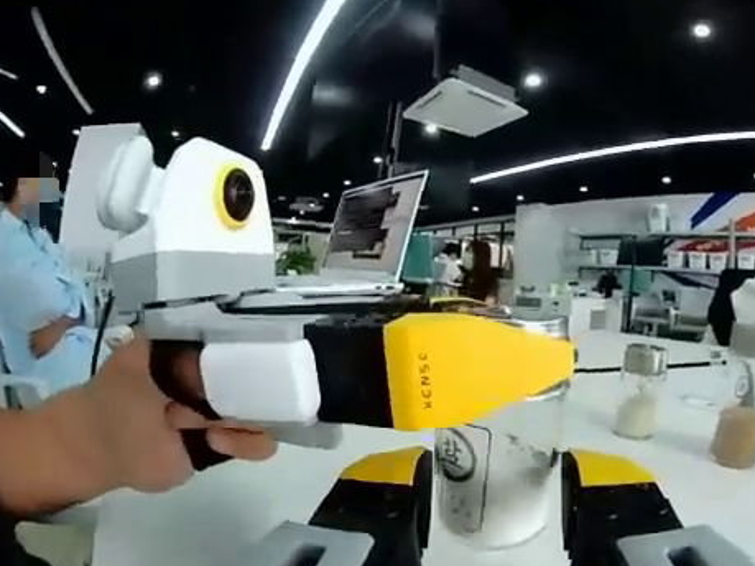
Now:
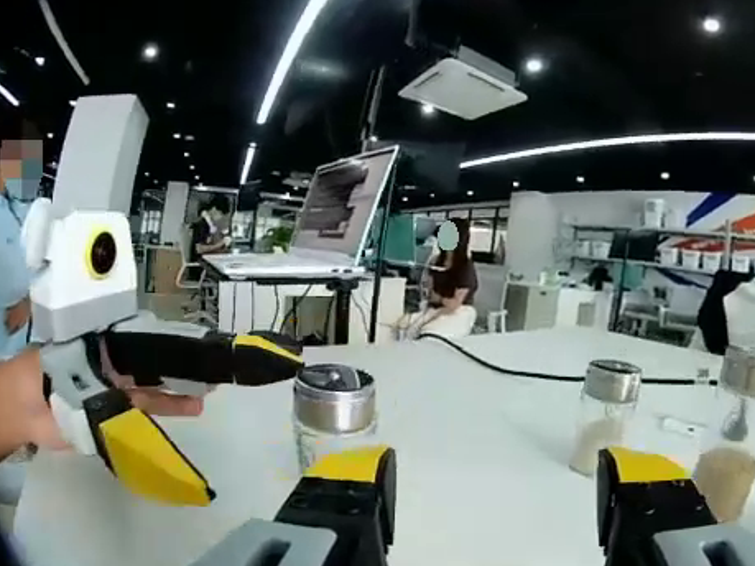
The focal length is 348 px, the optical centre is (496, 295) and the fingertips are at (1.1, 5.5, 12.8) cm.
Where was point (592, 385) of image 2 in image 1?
[628, 363]
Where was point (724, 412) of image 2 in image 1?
[735, 380]
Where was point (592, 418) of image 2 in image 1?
[629, 394]
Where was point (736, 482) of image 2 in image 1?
[750, 429]
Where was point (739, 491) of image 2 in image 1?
[754, 436]
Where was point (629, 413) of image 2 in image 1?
[659, 387]
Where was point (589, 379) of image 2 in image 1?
[624, 359]
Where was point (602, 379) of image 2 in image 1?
[635, 356]
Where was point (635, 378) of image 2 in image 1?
[663, 355]
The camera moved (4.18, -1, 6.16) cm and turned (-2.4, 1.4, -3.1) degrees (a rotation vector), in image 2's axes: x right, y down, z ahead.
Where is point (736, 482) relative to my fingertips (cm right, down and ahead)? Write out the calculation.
Same point in image 1: (750, 429)
Lens distortion: too large to triangulate
Estimated depth: about 16.1 cm
Right of the camera: about 15.6 cm
Down from the camera: about 12.2 cm
From the fingertips = (right, down, depth) - fingertips = (15.6, 12.2, 16.1) - (1.1, 5.5, 12.8) = (14.5, 6.7, 3.3) cm
Would the fingertips close on that exact spot? no
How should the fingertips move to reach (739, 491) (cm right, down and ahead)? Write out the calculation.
Same point in image 1: (754, 436)
Lens distortion: too large to triangulate
Estimated depth: about 15.9 cm
Right of the camera: about 16.0 cm
Down from the camera: about 12.9 cm
From the fingertips = (right, down, depth) - fingertips = (16.0, 12.9, 15.9) - (1.1, 5.5, 12.8) = (14.9, 7.4, 3.1) cm
Would the fingertips close on that exact spot? no
